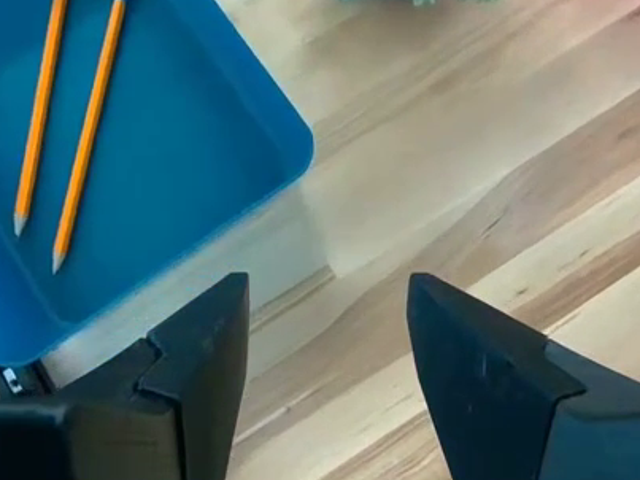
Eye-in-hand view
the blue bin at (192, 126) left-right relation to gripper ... Left
